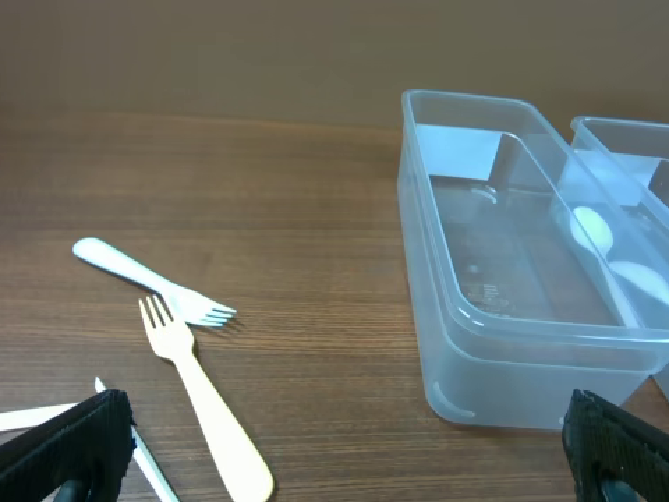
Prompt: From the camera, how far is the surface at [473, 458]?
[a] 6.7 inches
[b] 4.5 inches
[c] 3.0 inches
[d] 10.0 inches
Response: [d]

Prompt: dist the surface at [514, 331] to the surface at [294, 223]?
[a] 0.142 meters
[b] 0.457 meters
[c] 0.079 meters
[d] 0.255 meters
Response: [d]

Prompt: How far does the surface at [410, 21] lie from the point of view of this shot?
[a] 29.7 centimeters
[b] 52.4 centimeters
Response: [b]

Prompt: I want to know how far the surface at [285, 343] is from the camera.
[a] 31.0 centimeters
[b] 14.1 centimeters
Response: [a]

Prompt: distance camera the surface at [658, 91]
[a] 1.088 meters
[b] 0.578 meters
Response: [b]

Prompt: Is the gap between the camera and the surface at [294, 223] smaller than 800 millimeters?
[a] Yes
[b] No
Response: [a]

